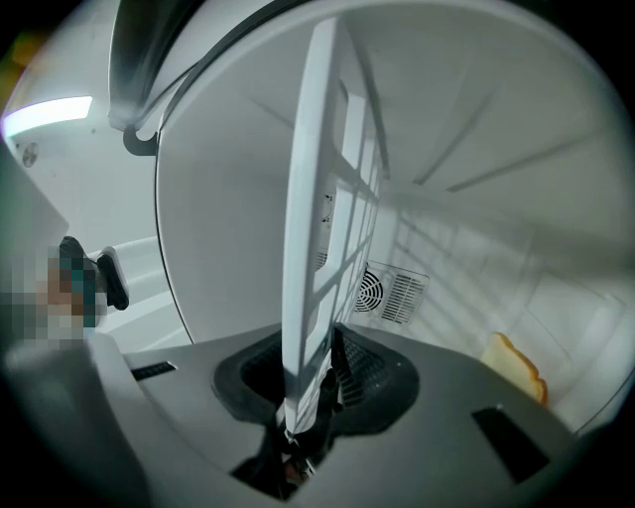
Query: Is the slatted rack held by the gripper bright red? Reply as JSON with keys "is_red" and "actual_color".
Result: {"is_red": false, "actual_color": "white"}
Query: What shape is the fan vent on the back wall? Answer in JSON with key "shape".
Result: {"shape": "round"}
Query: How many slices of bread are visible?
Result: Just one slice
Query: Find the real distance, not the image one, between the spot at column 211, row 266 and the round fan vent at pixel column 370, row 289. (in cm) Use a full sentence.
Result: The round fan vent at pixel column 370, row 289 lies at a distance from the spot at column 211, row 266 of about 22.6 centimeters.
